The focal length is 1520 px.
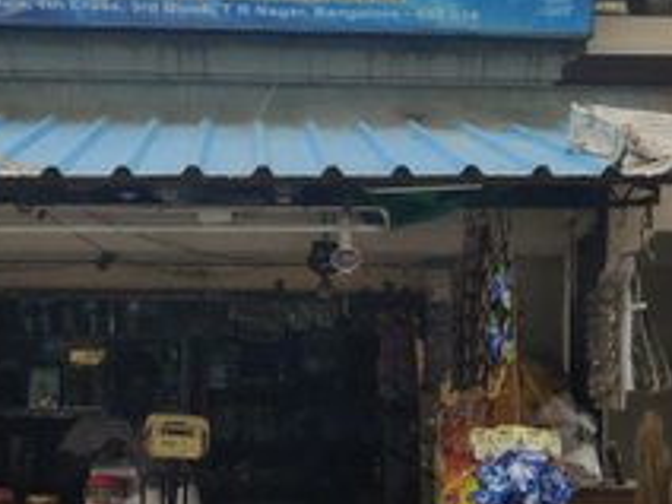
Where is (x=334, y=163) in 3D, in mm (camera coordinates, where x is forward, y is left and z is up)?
(6103, 9, 358)

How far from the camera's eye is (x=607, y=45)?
25.1 ft

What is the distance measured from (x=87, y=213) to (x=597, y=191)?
223cm

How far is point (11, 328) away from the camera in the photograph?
837cm

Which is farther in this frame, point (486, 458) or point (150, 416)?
point (150, 416)

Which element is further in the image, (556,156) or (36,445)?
(36,445)

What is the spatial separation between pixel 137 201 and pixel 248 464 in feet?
8.27

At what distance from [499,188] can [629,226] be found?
955 millimetres

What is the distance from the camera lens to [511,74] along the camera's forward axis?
7.67 m

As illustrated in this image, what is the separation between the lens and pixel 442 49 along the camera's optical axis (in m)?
7.65

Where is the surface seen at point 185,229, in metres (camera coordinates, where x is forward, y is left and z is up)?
(6.85, 0.68, 0.10)

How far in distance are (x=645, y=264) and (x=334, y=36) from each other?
2589 millimetres

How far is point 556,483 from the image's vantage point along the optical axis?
5.98 meters

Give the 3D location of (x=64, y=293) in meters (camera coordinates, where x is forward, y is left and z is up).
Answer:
(8.31, 1.50, -0.23)

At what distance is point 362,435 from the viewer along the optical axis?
336 inches

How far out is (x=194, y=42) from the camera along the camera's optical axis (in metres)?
7.51

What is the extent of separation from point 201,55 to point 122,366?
6.43ft

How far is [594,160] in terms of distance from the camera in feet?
20.1

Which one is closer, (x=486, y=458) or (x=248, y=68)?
(x=486, y=458)

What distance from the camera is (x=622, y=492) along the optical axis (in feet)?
21.6

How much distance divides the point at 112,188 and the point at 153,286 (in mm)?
2120
